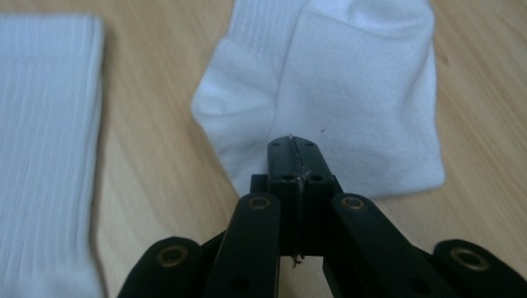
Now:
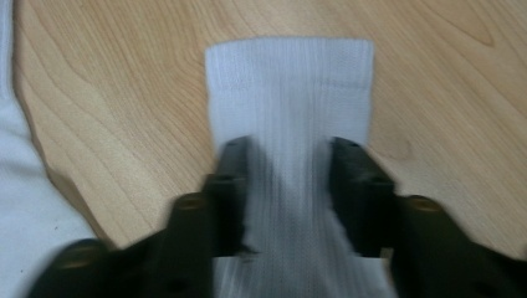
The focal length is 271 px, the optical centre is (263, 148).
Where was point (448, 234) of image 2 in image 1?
on the gripper
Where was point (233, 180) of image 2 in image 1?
on the gripper
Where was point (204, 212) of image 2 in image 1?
on the gripper
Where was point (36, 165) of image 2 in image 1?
out of view
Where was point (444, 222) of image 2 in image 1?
on the gripper
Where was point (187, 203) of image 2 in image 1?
on the gripper
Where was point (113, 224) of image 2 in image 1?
out of view
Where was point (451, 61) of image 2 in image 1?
out of view
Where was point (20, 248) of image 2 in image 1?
out of view
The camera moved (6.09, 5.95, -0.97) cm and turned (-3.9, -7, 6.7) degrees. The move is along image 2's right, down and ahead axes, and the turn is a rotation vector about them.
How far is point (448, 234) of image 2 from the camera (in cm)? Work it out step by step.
Same point in image 1: it moves with the camera, so can't triangulate
Depth by eye ≈ 5.9 cm
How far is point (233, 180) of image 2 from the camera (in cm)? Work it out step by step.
Same point in image 1: it moves with the camera, so can't triangulate
Depth by eye ≈ 7.4 cm
